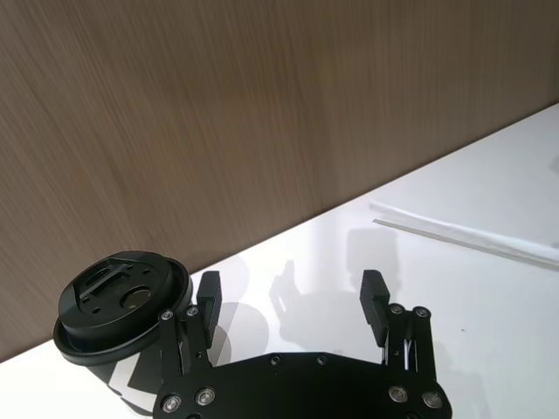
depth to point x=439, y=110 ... 483 millimeters
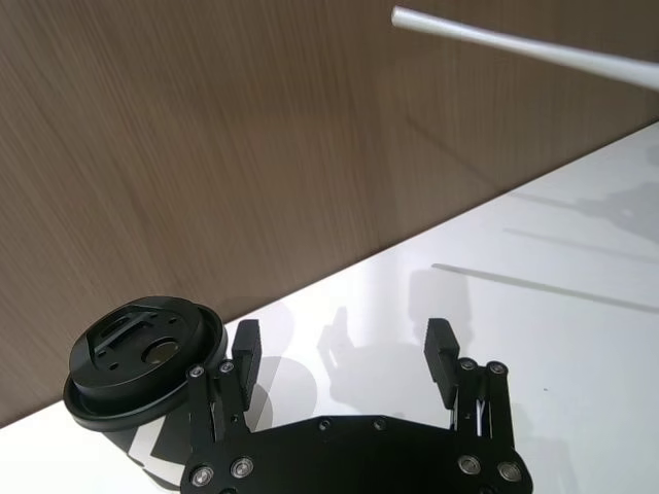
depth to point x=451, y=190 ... 472 millimeters
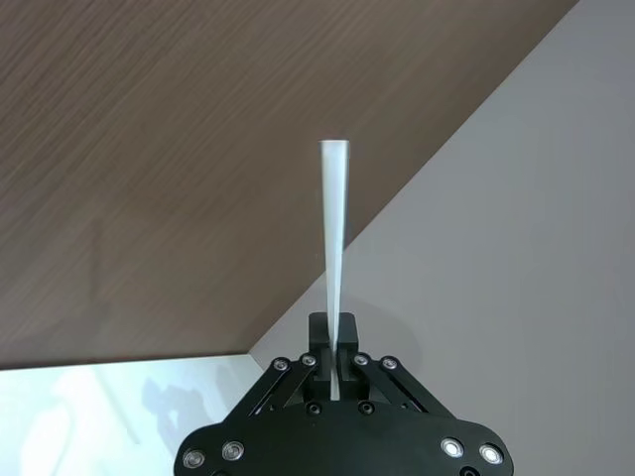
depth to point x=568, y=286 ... 554 millimeters
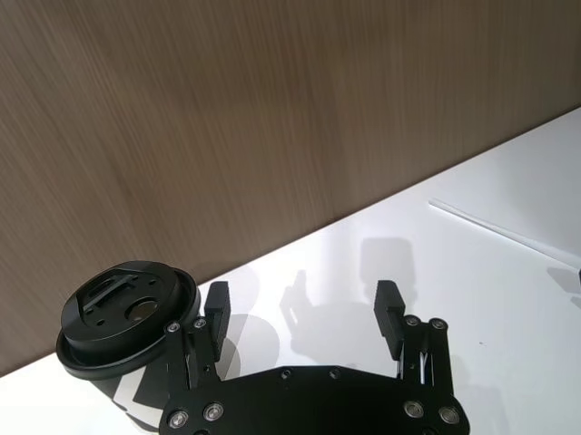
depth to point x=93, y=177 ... 313 millimeters
